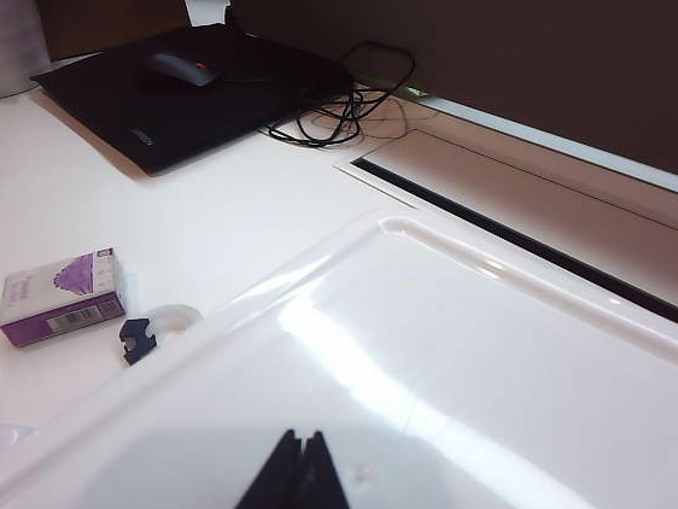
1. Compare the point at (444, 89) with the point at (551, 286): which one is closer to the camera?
the point at (551, 286)
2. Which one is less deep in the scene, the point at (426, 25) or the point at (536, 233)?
the point at (536, 233)
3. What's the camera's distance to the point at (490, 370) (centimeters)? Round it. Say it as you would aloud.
thirty-two centimetres
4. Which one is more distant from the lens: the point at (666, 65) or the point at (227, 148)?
the point at (227, 148)
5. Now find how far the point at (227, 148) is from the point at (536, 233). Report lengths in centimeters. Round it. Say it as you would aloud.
thirty-two centimetres
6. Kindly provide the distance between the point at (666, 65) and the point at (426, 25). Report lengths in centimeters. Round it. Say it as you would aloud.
twenty-three centimetres
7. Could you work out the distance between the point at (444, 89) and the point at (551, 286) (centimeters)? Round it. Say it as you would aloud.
twenty-seven centimetres
